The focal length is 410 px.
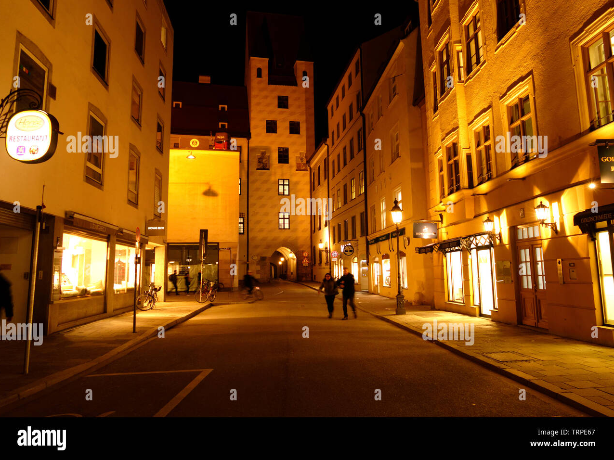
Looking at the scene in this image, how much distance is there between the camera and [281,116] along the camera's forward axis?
4924cm

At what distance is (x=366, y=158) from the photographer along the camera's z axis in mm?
29710

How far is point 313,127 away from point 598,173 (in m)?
44.0

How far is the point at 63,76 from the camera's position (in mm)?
11870

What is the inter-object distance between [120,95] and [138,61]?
3360 millimetres

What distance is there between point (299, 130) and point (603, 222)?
1709 inches

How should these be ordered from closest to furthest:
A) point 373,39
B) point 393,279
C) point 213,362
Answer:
point 213,362 → point 393,279 → point 373,39

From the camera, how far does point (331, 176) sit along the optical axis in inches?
1618

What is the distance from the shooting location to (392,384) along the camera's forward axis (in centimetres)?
636

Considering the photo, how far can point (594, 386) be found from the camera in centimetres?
589

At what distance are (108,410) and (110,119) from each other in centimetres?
1295

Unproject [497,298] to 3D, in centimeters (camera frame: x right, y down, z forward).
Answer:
(618, 223, 1335)

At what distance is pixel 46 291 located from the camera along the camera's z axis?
1132cm

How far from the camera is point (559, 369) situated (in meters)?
6.94

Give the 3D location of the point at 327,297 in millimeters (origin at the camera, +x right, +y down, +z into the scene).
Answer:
(782, 2614, 15861)

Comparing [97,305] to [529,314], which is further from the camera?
[97,305]

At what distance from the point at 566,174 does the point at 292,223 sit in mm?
39476

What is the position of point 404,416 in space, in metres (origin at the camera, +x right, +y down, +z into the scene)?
(1.15, 2.22, 4.86)

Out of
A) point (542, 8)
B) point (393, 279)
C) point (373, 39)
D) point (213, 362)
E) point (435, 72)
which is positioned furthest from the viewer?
point (373, 39)

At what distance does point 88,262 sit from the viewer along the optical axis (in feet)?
46.5

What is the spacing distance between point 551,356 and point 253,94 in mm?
46112
